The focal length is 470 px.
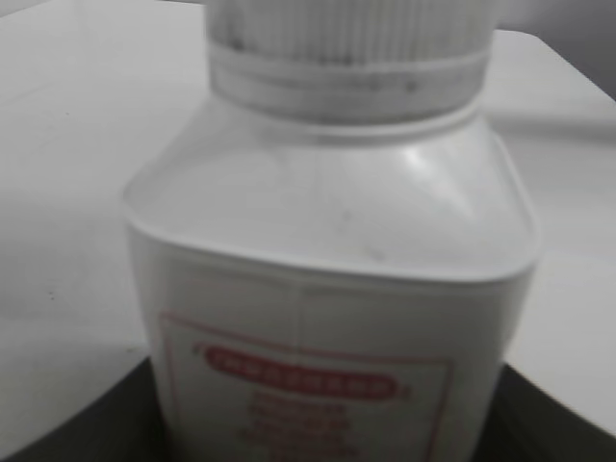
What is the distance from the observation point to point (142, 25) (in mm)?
470

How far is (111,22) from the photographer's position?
0.47 meters

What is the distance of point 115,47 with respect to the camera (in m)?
0.40

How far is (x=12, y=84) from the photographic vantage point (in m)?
0.32

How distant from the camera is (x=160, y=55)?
0.40 meters

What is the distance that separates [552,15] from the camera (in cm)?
57.1

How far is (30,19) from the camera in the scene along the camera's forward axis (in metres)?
0.47

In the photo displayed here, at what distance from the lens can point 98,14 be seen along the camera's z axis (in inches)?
19.66
